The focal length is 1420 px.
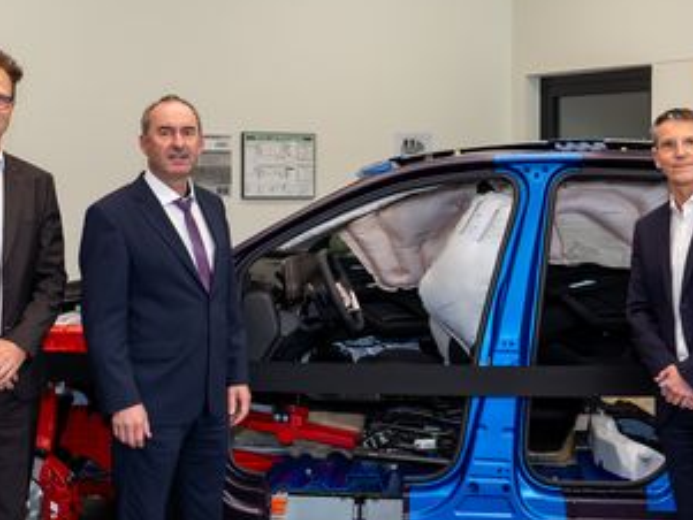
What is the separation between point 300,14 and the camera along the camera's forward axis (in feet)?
28.1

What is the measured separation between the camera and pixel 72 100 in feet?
26.0

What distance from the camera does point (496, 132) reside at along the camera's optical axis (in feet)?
29.9

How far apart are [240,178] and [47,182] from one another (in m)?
4.51

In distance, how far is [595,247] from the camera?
4338mm

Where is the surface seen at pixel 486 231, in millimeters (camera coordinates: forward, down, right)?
(4352, -88, 432)

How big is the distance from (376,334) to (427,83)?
459cm

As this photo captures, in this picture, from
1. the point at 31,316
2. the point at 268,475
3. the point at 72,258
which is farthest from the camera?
the point at 72,258

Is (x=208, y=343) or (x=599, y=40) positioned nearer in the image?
(x=208, y=343)

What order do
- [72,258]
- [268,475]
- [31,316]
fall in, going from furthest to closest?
[72,258], [268,475], [31,316]

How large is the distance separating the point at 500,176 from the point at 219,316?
101 centimetres

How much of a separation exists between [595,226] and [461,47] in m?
4.82

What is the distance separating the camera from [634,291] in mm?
3856

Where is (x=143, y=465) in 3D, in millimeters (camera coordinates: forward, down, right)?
(3855, 557, -544)

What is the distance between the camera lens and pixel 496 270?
4.32 metres

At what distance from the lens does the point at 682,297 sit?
3676 mm

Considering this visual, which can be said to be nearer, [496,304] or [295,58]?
[496,304]

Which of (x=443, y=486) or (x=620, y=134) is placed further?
(x=620, y=134)

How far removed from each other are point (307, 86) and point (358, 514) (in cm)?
459

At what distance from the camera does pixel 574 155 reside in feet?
14.1

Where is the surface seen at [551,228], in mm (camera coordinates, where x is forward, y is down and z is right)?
(4292, -95, 623)

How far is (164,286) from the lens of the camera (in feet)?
12.5

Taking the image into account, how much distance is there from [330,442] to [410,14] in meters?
4.75
